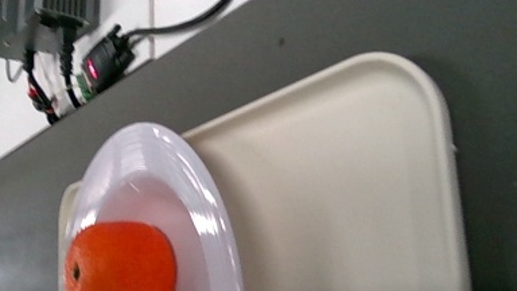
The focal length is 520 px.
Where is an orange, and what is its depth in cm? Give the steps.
Pixel: (120, 274)
Opposite edges: (66, 275), (177, 275)
Size in the image = 177 - 66 = 111 px
Actual size ≈ 6.6 cm
Depth = focal length * actual size / size in the image = 520 * 6.6 / 111 = 30.9 cm
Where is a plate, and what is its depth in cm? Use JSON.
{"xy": [156, 163], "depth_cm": 31.0}
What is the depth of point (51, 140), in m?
0.56
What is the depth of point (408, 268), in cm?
19.9
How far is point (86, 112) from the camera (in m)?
0.48
